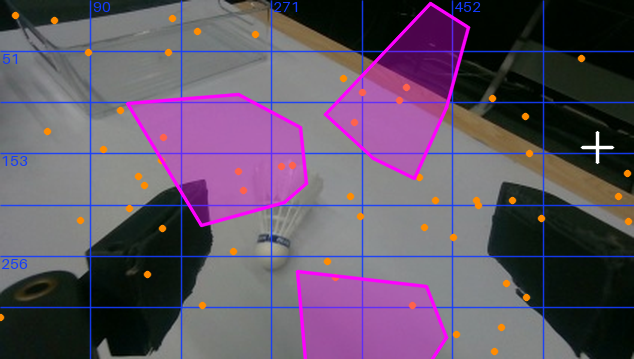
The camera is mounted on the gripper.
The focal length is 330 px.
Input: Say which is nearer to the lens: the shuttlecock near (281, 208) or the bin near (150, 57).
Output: The shuttlecock.
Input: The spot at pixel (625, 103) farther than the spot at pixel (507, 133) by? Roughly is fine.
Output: Approximately 81 centimeters.
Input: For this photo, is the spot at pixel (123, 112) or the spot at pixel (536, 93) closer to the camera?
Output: The spot at pixel (123, 112).
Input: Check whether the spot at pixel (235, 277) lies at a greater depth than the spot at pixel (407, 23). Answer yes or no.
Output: No.
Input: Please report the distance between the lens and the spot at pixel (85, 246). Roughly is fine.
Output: Approximately 25 centimeters.
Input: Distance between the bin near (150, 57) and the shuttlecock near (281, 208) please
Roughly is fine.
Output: Approximately 24 centimeters.
